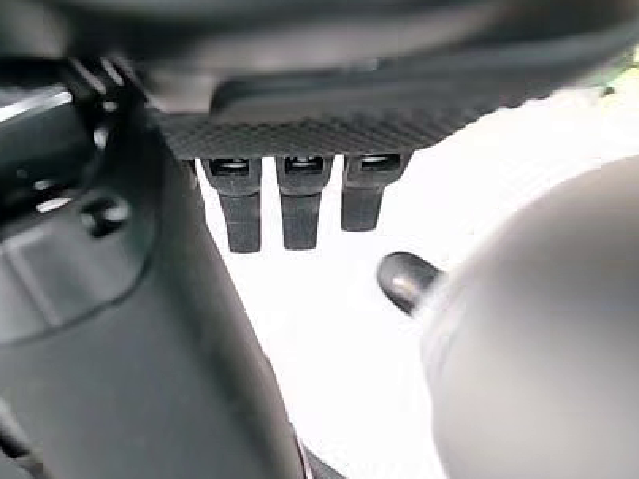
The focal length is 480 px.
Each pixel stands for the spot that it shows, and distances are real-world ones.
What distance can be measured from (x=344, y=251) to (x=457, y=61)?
54.0 cm

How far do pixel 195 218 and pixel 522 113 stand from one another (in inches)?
23.11

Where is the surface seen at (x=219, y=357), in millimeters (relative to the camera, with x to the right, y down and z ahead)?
(-15, 17, 67)

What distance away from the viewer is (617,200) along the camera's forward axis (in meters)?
0.20

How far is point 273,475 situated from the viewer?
76 mm

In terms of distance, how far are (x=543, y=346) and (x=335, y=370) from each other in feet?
1.40

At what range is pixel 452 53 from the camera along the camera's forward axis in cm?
5.9

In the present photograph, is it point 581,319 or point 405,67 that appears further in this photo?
point 581,319

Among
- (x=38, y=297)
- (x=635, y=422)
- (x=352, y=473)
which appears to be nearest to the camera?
(x=38, y=297)

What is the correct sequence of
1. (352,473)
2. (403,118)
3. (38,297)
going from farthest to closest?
(352,473), (403,118), (38,297)

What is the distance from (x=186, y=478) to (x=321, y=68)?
0.195ft

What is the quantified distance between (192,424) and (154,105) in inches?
1.76

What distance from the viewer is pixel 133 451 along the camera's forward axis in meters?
0.06

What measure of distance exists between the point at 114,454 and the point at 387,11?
0.209 feet

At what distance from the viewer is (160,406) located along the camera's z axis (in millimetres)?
62

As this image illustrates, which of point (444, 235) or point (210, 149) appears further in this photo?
point (444, 235)

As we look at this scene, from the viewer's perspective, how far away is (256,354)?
7.5 cm

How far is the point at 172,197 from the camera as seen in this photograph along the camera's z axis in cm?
6.2

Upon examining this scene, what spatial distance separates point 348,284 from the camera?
595 mm

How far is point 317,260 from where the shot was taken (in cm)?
59.8

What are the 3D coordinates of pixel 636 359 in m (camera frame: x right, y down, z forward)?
(0.096, 0.038, 0.161)

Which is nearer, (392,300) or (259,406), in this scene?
(259,406)

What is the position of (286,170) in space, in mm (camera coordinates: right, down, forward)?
(-10, -20, 144)
